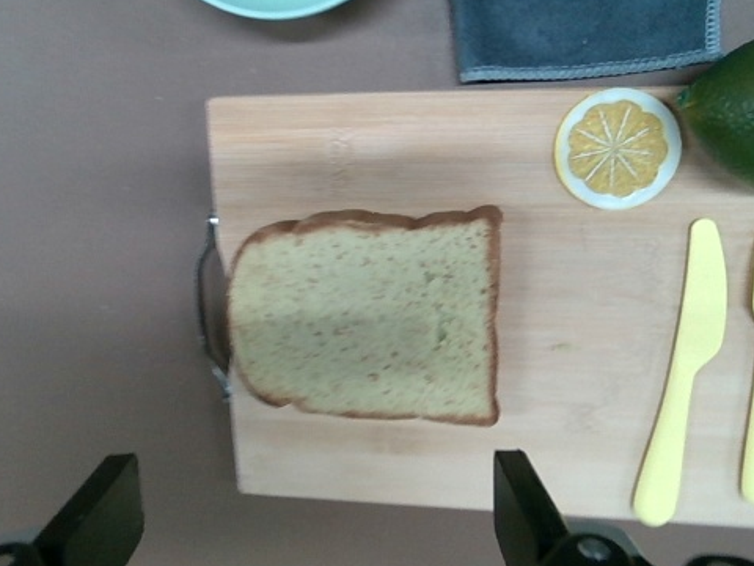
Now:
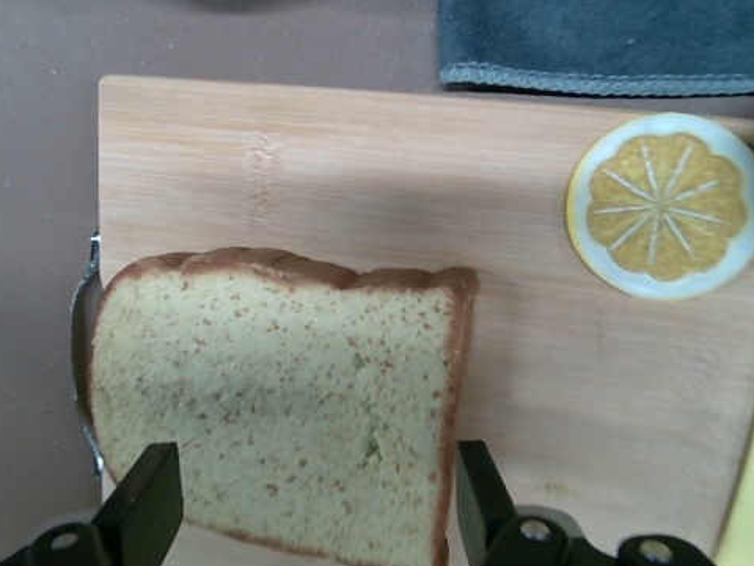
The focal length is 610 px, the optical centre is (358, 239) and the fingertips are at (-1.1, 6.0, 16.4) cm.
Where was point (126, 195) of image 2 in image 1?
[236, 184]
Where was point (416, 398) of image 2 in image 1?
[469, 296]
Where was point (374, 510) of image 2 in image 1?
[447, 377]
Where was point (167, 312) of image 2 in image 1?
[286, 263]
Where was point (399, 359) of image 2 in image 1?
[456, 271]
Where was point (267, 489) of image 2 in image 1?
[370, 377]
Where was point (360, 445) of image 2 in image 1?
[434, 335]
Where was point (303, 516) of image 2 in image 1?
[397, 391]
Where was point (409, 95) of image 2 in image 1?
[441, 92]
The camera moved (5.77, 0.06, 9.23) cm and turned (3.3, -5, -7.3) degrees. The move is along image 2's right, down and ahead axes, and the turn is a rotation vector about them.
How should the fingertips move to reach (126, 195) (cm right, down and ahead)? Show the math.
In image 1: (236, 184)
Lens distortion: small
With the camera's turn undone = (236, 184) rotated by (-3.3, 5, 7.3) degrees = (296, 208)
Shift in x = 296 - 126 = 170 px
Pixels from centre = 296 - 358 = -62 px
Depth = (focal length * move right - pixels from centre * move ahead) / shift = (610 * 5.77 - (-62) * 9.23) / 170 = (3519.7 - (-572.26)) / 170 = 4091.96 / 170 = 24.1 cm
Right of the camera = (x - centre x) * depth / focal length = (126 - 358) * 24.1 / 610 = -9.2 cm
Down from the camera = (y - centre y) * depth / focal length = (195 - 239) * 24.1 / 610 = -1.7 cm
Offset = (right, down, depth) - fingertips = (-9.2, -1.7, 24.1) - (-1.1, 6.0, 16.4) = (-8.1, -7.7, 7.7) cm
Is that point where the fingertips would close? no
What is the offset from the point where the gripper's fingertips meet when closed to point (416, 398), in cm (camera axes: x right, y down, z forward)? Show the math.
In image 1: (469, 296)
Lens distortion: small
With the camera's turn undone = (469, 296) rotated by (-3.3, 5, 7.3) degrees = (515, 351)
Shift in x = 515 - 416 = 99 px
Pixels from centre = 515 - 358 = 157 px
Depth = (focal length * move right - pixels from centre * move ahead) / shift = (610 * 5.77 - 157 * 9.23) / 99 = (3519.7 - 1449.11) / 99 = 2070.59 / 99 = 20.9 cm
Right of the camera = (x - centre x) * depth / focal length = (416 - 358) * 20.9 / 610 = 2.0 cm
Down from the camera = (y - centre y) * depth / focal length = (398 - 239) * 20.9 / 610 = 5.4 cm
Offset = (right, down, depth) - fingertips = (2.0, 5.4, 20.9) - (-1.1, 6.0, 16.4) = (3.1, -0.6, 4.5) cm
Is that point where the fingertips would close? no
